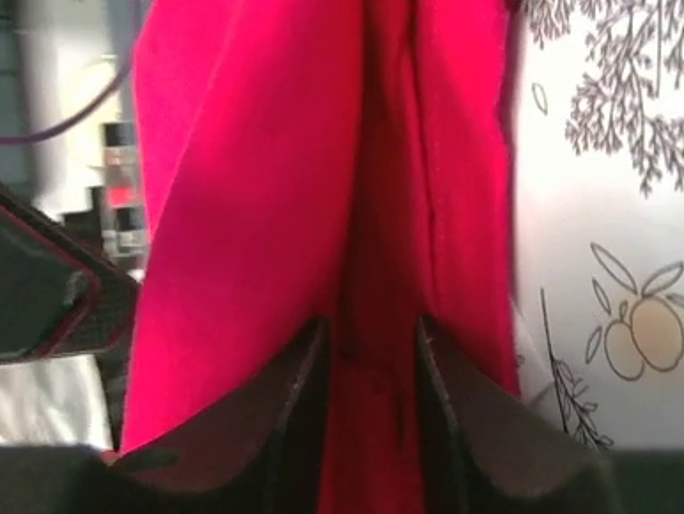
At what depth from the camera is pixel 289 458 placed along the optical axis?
3.58 inches

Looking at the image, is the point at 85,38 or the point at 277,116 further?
the point at 85,38

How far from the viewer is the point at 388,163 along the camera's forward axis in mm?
136

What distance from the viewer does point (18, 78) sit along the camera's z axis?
7.477ft

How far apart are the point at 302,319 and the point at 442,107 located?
0.049 m

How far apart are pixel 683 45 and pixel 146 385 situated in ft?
0.333

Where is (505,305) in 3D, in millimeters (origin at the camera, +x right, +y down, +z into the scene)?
(29, 9, 122)

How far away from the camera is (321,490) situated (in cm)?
13.9

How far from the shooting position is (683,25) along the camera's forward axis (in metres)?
0.082

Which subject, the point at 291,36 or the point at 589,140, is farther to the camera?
the point at 291,36

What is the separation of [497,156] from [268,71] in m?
0.043

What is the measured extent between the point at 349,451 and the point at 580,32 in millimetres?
93

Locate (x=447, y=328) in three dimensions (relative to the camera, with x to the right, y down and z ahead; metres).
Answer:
(0.020, 0.014, 0.132)

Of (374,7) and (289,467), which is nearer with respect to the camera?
(289,467)

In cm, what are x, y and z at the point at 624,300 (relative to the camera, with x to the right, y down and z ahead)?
(4.1, 0.6, 9.8)

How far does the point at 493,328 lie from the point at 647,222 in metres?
0.038

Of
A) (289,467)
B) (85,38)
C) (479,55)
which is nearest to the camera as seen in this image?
(289,467)

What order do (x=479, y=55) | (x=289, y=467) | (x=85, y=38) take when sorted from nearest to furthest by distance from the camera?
1. (x=289, y=467)
2. (x=479, y=55)
3. (x=85, y=38)

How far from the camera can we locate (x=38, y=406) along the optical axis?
106.0 cm

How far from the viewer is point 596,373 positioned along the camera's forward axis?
106 millimetres

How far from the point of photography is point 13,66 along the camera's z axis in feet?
7.471

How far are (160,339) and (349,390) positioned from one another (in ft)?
0.138

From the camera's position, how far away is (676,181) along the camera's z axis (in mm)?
87
